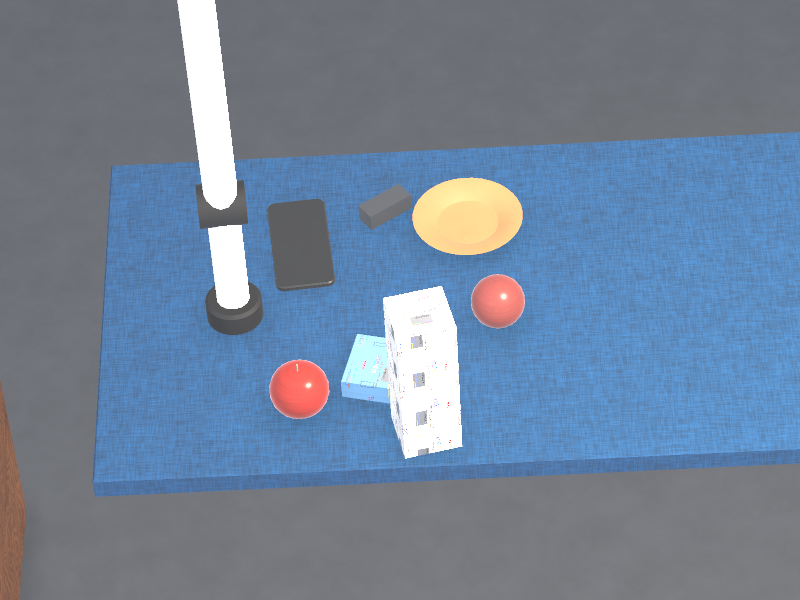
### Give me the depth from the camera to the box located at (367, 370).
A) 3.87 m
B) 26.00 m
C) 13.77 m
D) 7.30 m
A

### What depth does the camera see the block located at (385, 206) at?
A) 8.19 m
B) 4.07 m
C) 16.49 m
B

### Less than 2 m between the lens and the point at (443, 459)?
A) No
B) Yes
A

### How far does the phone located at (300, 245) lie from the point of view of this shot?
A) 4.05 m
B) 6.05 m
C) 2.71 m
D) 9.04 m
A

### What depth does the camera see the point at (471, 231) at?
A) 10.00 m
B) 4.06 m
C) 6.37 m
B

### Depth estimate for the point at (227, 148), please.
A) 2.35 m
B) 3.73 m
B

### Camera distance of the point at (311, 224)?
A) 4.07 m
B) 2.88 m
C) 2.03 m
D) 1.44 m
A

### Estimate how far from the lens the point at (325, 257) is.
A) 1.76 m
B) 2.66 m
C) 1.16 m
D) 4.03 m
D

